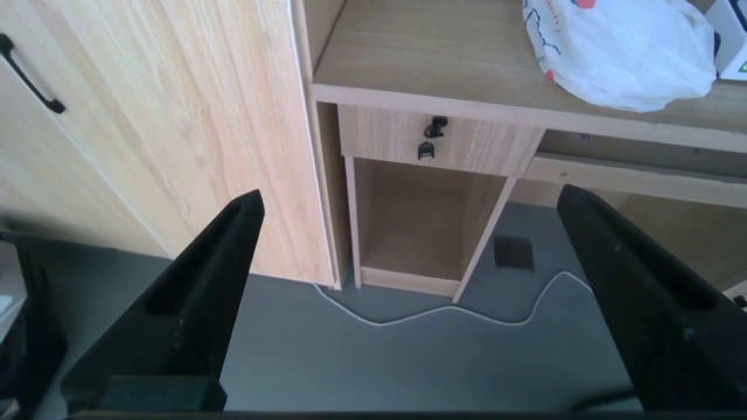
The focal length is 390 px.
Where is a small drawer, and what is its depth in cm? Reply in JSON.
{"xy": [481, 146], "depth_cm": 58.3}
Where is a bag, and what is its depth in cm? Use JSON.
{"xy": [623, 50], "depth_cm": 44.6}
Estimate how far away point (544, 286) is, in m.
1.154
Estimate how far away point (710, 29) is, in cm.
52.7
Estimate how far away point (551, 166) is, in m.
0.599
